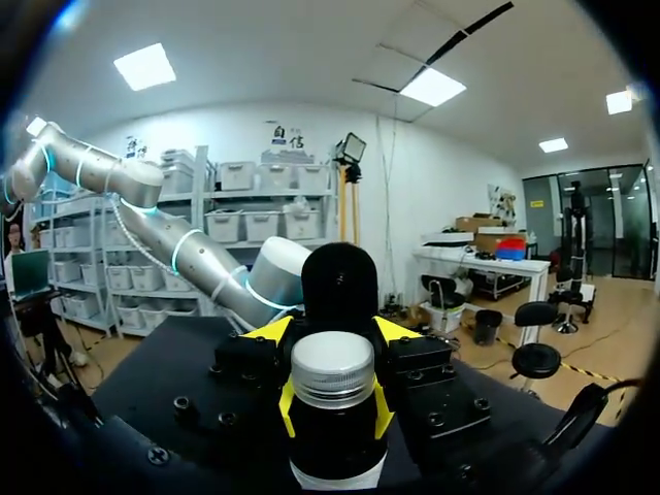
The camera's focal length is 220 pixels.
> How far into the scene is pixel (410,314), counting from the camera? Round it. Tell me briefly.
201 centimeters from the camera.
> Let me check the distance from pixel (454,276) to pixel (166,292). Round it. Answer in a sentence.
The distance is about 304 centimeters.
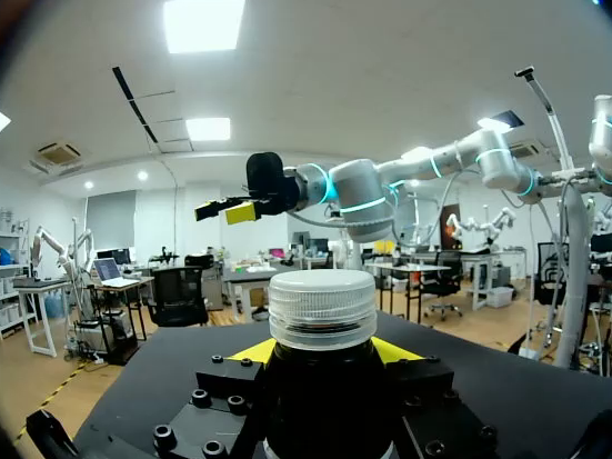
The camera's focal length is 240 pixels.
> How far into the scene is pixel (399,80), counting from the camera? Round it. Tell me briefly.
154 centimeters from the camera.
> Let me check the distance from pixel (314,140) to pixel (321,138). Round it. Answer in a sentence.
The distance is about 9 centimeters.
